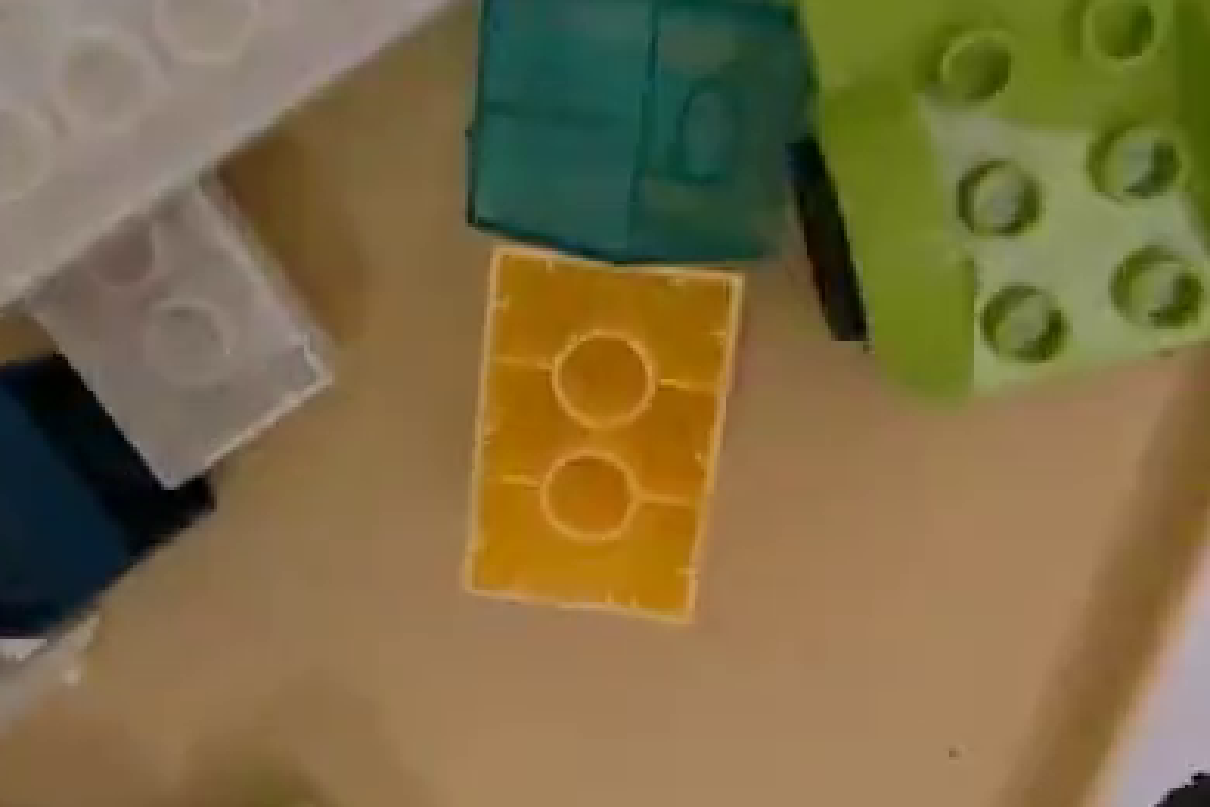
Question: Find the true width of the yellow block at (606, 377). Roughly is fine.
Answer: Best guess: 3 centimeters.

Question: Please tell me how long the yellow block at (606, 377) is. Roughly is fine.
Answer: Roughly 5 centimeters at its longest.

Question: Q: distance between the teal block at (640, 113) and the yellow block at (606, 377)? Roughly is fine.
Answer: ~3 centimeters

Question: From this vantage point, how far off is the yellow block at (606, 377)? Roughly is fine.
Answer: Somewhere near 16 centimeters.

